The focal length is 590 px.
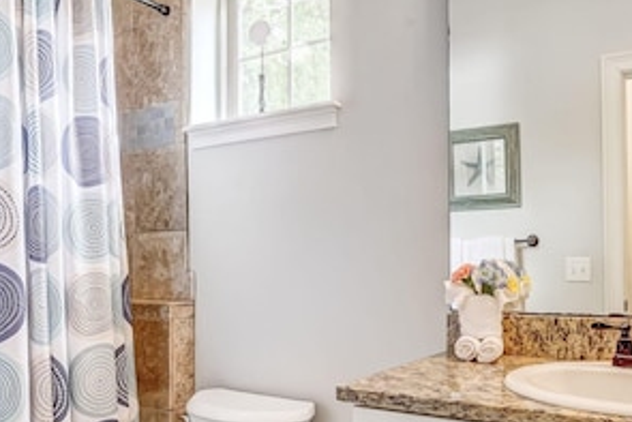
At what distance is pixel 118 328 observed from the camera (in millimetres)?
1842

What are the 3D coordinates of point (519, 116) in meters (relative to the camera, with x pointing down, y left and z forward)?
(-0.23, -0.52, 1.49)

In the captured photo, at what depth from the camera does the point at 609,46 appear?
1.39 m

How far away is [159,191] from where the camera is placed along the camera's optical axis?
7.29ft

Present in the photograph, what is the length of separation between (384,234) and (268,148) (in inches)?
20.1

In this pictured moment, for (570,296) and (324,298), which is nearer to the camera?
(570,296)

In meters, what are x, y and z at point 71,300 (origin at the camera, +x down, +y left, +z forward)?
(0.27, 0.69, 1.73)

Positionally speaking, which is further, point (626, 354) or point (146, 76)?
point (146, 76)

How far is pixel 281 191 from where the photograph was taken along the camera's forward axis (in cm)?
191

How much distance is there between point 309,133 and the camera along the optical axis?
6.10ft

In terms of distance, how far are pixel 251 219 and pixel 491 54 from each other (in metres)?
0.90

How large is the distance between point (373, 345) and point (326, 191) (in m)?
0.49

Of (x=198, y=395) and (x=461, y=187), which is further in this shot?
(x=198, y=395)

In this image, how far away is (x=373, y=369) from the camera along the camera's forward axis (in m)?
1.66

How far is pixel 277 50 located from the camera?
2.23m

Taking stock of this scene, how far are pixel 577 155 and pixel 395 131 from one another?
1.66ft

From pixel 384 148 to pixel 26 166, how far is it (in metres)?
0.98

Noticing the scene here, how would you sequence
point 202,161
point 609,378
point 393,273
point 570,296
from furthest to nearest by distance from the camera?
1. point 202,161
2. point 393,273
3. point 570,296
4. point 609,378

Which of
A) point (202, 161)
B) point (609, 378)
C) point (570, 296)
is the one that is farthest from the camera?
point (202, 161)

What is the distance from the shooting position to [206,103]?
220cm

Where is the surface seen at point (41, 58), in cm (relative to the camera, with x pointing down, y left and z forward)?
(-41, 76, 179)

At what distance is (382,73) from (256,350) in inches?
37.5

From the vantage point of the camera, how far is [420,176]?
5.35 ft
